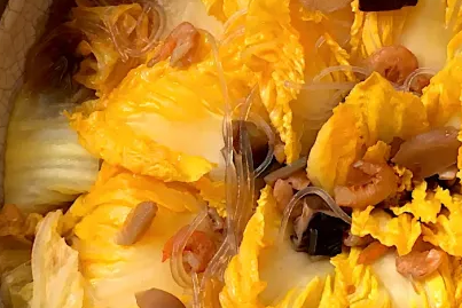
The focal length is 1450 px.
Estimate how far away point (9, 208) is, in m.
0.39
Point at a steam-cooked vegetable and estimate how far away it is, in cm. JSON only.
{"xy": [397, 221], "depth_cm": 37.4}
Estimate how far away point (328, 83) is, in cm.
38.2
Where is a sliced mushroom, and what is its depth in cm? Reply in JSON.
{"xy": [429, 152], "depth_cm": 37.9}
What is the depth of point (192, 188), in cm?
39.6
